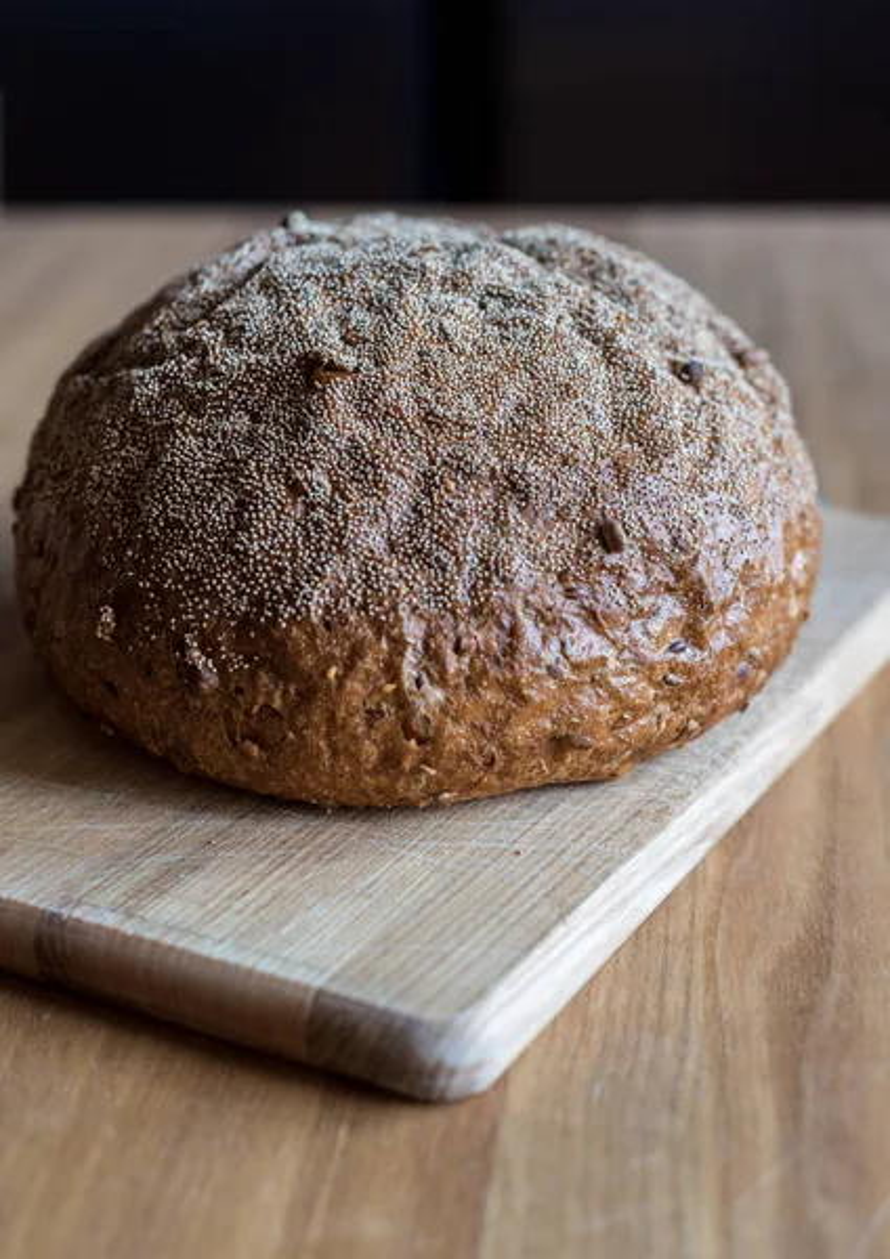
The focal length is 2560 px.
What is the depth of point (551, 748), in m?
0.639
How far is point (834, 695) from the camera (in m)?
0.730
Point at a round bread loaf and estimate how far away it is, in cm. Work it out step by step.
Position in the image: (414, 517)
Edges: (17, 529), (811, 498)
Apparent size = √((811 - 17)² + (529 - 498)²) = 795 px
Physical size ≈ 20.0 cm
Depth = focal length · physical size / apparent size = 2560 · 20.0 / 795 = 64.4 cm
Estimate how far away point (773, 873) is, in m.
0.652
